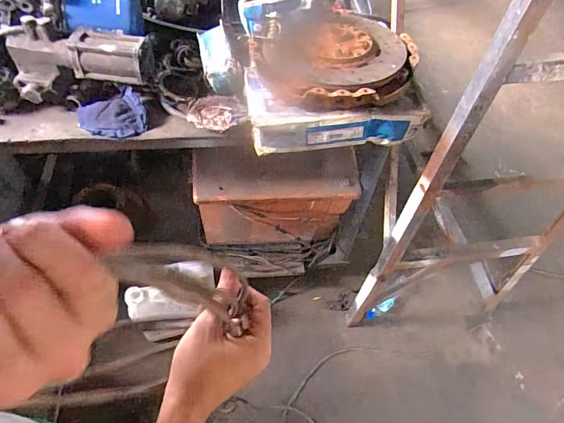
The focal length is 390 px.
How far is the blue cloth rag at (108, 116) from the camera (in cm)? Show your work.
Opposite edges: (76, 112), (147, 112)
True size ≈ 15.9 cm
Size in pixels = 147 - 76 = 71 px
Depth = focal length × true size / size in pixels = 390 × 15.9 / 71 = 87.3 cm
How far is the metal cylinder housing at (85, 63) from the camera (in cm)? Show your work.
Opposite edges: (14, 62), (146, 39)
True size ≈ 29.9 cm
Size in pixels = √((146 - 14)² + (62 - 39)²) = 134 px
Depth = focal length × true size / size in pixels = 390 × 29.9 / 134 = 87.0 cm
